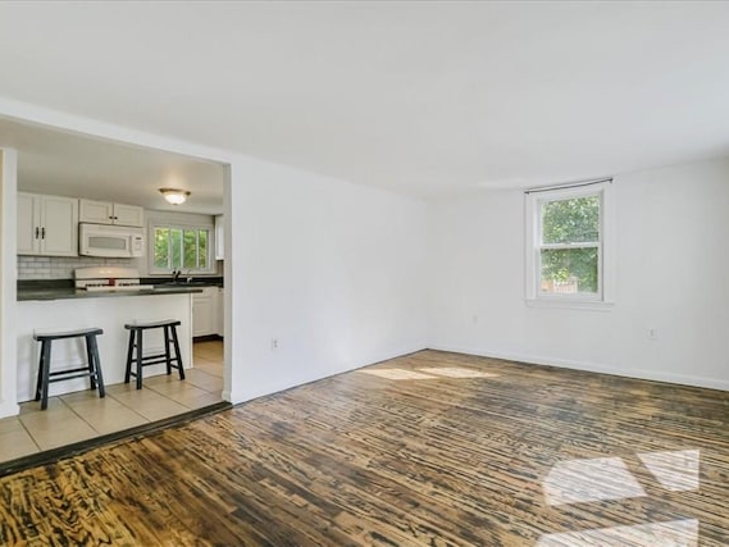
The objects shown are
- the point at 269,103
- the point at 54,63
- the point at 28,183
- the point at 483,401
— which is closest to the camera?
the point at 54,63

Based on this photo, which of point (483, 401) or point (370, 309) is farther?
point (370, 309)

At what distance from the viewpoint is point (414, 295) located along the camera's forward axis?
5.83m

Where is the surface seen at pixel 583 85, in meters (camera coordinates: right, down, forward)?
(1.27, -1.09, 2.21)

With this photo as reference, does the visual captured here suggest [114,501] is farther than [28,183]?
No

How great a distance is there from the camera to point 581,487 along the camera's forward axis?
2.15 m

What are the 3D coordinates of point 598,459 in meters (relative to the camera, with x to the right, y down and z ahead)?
(1.51, 1.20, 2.46)

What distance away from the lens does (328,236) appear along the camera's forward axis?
4.48 m

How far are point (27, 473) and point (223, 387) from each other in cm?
168

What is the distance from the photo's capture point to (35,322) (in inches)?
147

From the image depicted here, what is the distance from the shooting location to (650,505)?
1.98m

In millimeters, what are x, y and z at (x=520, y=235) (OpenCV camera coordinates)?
(2052, -503, 5040)

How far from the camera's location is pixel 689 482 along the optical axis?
217 cm

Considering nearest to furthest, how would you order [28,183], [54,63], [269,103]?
[54,63] < [269,103] < [28,183]

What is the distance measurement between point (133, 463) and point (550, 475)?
2.57 m

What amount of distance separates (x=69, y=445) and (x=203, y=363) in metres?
2.42

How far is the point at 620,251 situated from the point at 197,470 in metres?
4.61

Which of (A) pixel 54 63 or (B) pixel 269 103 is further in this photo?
(B) pixel 269 103

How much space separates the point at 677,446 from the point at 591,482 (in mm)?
923

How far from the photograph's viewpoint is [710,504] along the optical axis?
1.97 meters

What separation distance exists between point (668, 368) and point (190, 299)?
5.49 meters

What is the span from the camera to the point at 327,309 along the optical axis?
14.7ft

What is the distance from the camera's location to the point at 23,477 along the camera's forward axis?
2.35 meters
